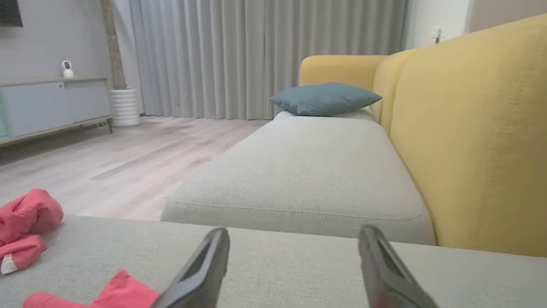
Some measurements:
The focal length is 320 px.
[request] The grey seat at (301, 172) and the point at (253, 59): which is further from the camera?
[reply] Between the point at (253, 59) and the grey seat at (301, 172), the one that lies farther from the camera is the point at (253, 59).
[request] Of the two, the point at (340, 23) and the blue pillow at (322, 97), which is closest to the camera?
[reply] Between the point at (340, 23) and the blue pillow at (322, 97), the one that comes first in depth is the blue pillow at (322, 97).
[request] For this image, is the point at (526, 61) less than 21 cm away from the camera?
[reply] no
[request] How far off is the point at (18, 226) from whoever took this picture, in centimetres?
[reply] From where the picture was taken, the point at (18, 226) is about 38.5 cm away.
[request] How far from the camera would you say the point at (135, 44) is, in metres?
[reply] The range from the camera to the point at (135, 44) is 4.023 m.
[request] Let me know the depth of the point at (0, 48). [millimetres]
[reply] In camera coordinates, the point at (0, 48) has a depth of 2509 mm.
